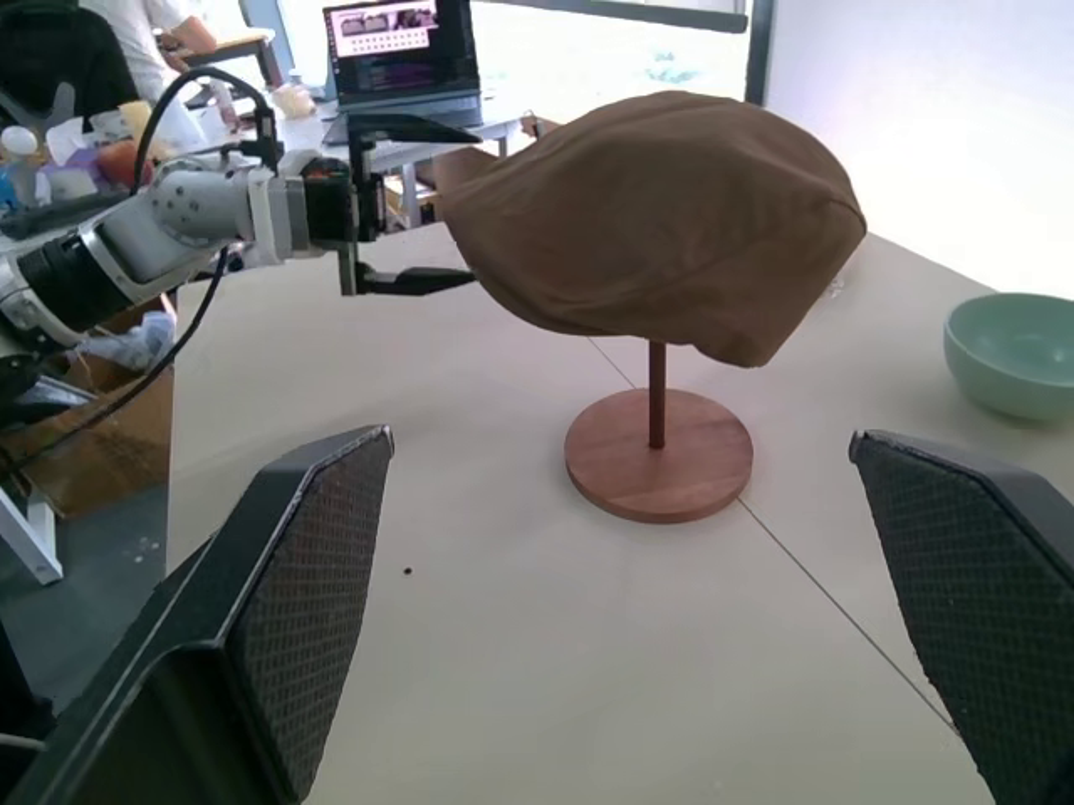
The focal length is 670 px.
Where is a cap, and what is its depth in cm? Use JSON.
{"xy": [653, 217], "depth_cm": 33.6}
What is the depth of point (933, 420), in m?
0.499
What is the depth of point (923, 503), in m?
0.085
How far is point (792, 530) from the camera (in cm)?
42.8
